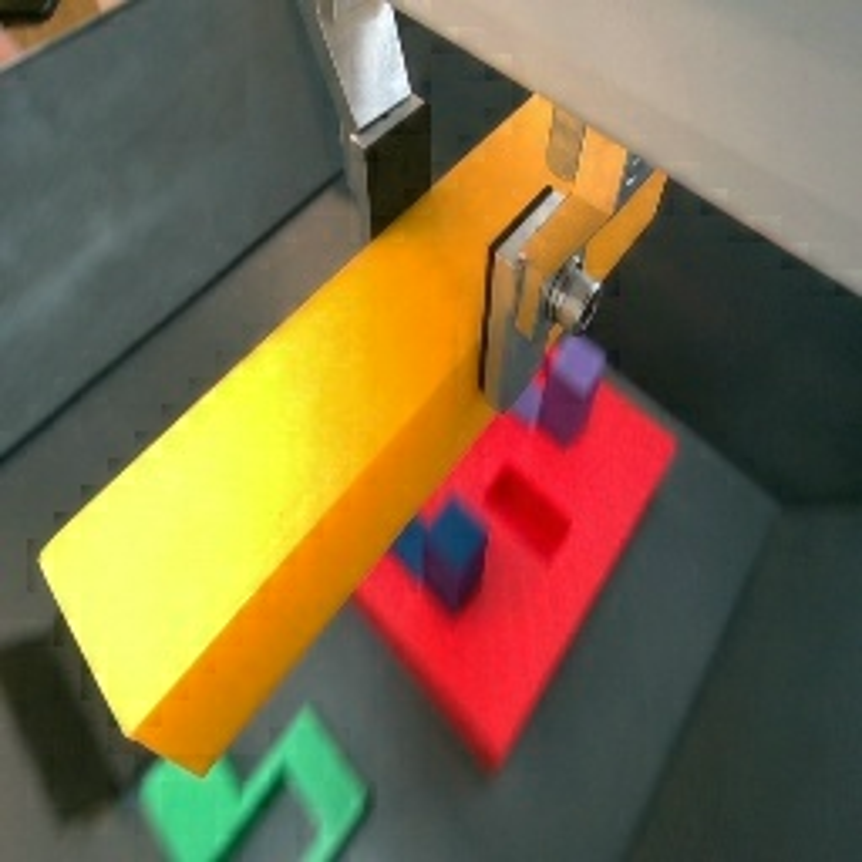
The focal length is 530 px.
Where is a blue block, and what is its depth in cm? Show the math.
Location: (456, 543)
Edge pixels: (425, 551), (482, 559)
Span in the image = sqrt((482 - 425)^2 + (559 - 551)^2) = 58 px
Physical span: about 3.5 cm
Distance from the camera = focal length * physical span / span in the image = 530 * 3.5 / 58 = 32.0 cm
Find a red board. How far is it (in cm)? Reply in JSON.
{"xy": [560, 523], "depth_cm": 40.1}
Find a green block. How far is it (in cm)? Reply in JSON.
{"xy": [193, 819], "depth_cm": 32.9}
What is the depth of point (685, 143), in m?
0.063
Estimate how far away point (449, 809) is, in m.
0.357
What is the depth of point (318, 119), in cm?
62.5
